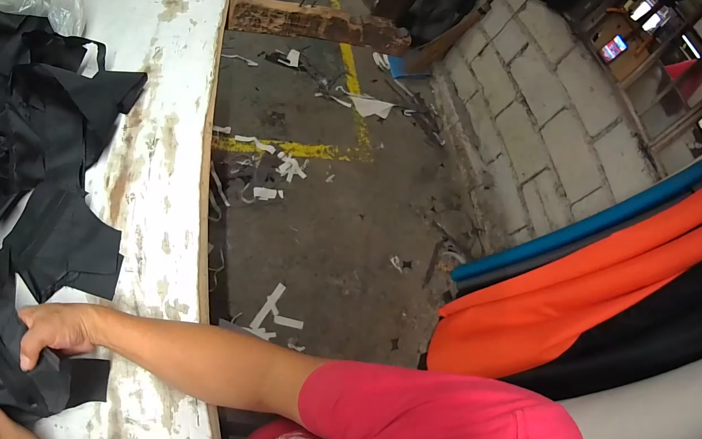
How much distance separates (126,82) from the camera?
1.366ft

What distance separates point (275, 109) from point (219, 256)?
745 millimetres

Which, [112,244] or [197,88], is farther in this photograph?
[197,88]

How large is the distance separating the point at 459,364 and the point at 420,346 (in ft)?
0.715

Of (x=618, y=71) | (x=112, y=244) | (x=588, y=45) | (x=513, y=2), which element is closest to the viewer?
(x=112, y=244)

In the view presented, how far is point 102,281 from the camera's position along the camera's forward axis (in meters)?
0.355

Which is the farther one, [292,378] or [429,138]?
[429,138]

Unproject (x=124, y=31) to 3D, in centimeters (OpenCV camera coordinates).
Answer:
(-42.9, -34.6, 48.8)

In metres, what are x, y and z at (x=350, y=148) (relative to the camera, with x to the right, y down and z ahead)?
(0.000, -0.329, 1.616)

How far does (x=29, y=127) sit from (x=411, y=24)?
6.465ft

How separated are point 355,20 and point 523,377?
121.5 centimetres

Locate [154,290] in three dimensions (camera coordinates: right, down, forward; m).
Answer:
(-0.244, 0.095, 0.385)

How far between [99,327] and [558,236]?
155.8 cm

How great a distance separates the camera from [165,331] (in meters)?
0.320

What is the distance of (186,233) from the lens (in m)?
0.429

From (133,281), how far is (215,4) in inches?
22.35

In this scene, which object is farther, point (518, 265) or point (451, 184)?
point (451, 184)

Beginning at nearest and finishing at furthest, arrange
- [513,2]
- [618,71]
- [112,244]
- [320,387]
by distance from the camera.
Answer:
[320,387] → [112,244] → [618,71] → [513,2]

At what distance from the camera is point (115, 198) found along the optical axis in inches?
15.78

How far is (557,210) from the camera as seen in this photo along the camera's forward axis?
4.425 feet

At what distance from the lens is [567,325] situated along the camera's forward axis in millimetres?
961

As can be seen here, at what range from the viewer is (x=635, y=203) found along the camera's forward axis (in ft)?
3.210

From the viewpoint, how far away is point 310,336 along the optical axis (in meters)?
1.220
